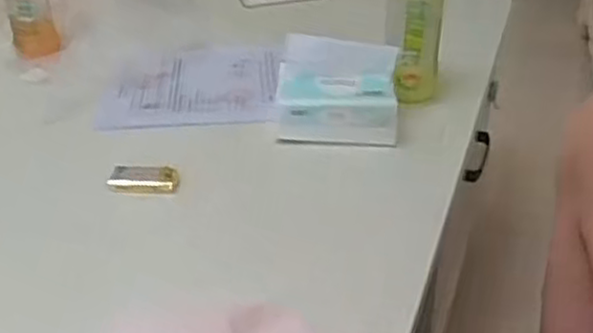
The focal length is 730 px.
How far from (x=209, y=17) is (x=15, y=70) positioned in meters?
0.276

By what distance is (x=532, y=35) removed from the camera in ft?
5.624

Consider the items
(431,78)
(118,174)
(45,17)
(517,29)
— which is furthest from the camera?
(517,29)

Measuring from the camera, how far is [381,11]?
1163mm

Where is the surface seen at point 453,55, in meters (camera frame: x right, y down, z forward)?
(0.207, -0.146, 0.980)

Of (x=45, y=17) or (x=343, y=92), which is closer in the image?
(x=343, y=92)

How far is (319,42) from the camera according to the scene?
80.3 cm

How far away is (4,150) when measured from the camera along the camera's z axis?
1.041 m

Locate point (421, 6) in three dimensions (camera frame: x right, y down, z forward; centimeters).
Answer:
(13.4, -17.3, 79.8)

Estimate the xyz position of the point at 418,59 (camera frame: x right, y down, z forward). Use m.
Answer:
(0.137, -0.121, 0.834)

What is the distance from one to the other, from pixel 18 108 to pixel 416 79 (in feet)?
1.798

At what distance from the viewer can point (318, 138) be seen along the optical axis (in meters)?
0.801

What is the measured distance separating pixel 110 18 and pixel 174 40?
9.8 centimetres

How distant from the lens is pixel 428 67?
0.839 m

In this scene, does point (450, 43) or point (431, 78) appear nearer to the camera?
point (431, 78)

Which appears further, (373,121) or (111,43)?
(111,43)

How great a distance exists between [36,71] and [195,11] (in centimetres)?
23.1

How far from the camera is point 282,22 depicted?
116.5 centimetres

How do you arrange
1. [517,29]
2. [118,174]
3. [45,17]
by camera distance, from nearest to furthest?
[118,174] < [45,17] < [517,29]

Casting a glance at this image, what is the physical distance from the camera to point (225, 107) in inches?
33.87

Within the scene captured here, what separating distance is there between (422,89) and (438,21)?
0.081m

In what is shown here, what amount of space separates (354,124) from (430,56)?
0.131 meters

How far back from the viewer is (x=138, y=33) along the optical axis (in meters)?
1.002
